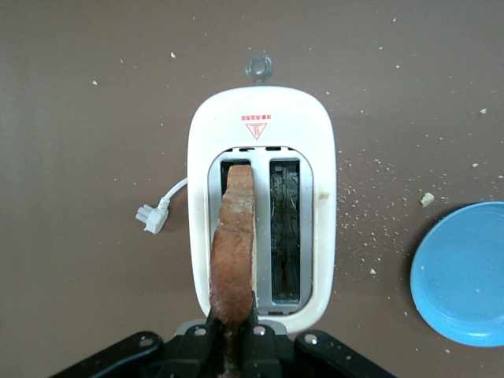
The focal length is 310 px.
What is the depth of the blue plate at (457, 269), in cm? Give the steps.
Real size ~ 17.9 cm
Edge pixels: (457, 210), (457, 341)
Apparent size = 341 - 210 = 131 px
Depth = focal length * real size / apparent size = 310 * 17.9 / 131 = 42.4 cm
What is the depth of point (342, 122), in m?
0.402
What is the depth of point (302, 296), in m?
0.274
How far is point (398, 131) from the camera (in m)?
0.399
